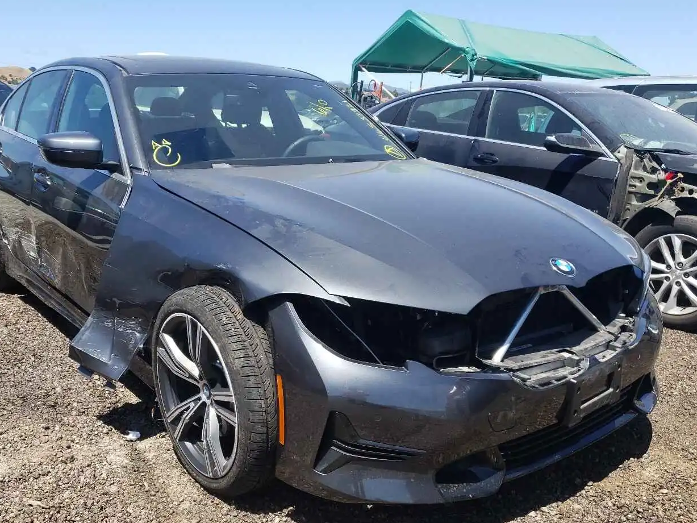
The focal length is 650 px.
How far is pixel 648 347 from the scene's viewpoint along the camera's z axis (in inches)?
101

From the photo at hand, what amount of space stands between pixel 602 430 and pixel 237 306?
57.6 inches

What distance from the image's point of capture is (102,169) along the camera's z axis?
115 inches

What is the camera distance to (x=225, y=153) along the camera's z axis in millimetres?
3058

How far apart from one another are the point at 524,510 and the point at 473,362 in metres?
0.72

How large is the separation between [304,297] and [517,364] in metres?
0.73

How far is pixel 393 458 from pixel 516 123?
13.3 ft

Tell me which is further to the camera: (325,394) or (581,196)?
(581,196)

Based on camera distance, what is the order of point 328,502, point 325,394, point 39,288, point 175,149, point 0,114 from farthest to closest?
point 0,114, point 39,288, point 175,149, point 328,502, point 325,394

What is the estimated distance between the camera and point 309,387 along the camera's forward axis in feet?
6.65

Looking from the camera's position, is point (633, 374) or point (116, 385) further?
point (116, 385)

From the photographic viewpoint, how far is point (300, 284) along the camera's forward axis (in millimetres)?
2079

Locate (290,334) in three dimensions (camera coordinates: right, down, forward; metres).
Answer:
(-0.19, 0.23, 2.07)

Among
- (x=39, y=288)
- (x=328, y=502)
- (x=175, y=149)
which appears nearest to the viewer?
(x=328, y=502)

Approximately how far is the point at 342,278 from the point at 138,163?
128 centimetres

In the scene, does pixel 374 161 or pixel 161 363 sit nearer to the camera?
pixel 161 363

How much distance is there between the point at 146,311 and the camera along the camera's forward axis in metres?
2.62

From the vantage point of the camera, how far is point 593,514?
2427 millimetres

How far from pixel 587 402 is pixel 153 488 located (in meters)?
1.64

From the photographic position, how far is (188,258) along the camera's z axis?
94.6 inches

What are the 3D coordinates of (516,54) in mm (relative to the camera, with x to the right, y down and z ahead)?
(4163, -5126, 16818)

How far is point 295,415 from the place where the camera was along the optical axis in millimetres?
2085

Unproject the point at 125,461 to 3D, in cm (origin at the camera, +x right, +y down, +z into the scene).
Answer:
(-93, 83, 263)
